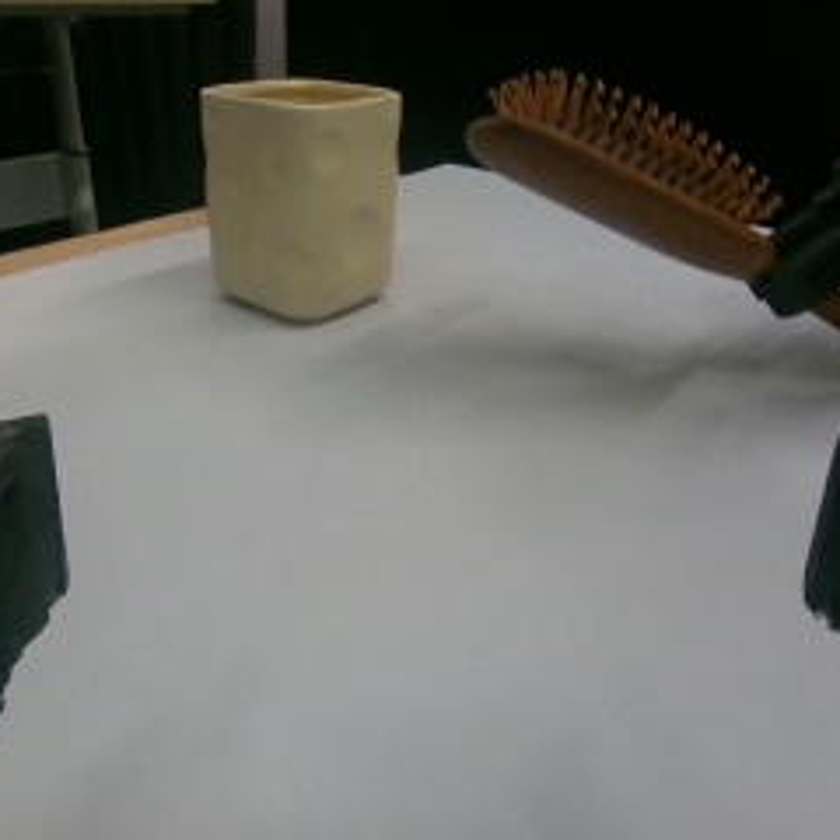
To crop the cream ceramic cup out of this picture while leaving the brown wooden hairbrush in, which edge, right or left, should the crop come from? left
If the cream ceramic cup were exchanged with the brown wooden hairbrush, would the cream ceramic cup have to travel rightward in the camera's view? yes
